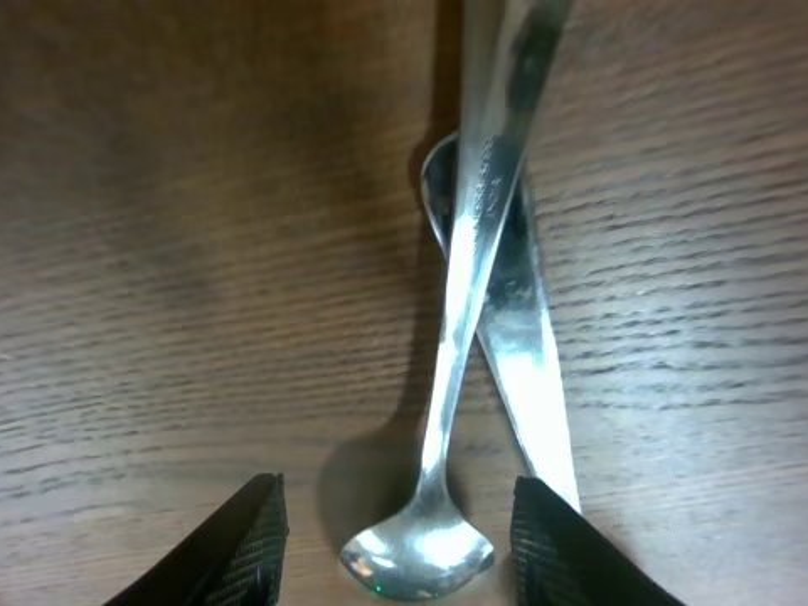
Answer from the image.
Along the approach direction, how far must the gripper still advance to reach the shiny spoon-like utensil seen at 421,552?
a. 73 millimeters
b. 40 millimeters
b
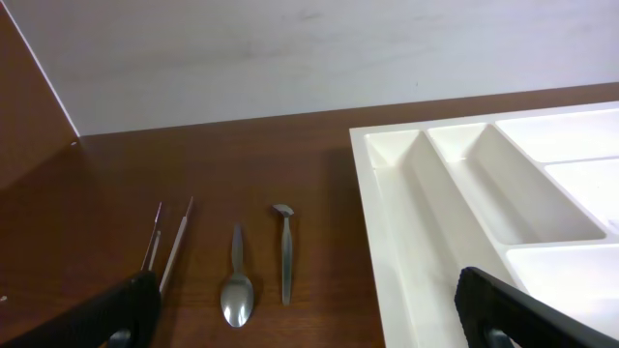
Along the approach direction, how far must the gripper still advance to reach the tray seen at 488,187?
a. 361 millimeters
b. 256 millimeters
b
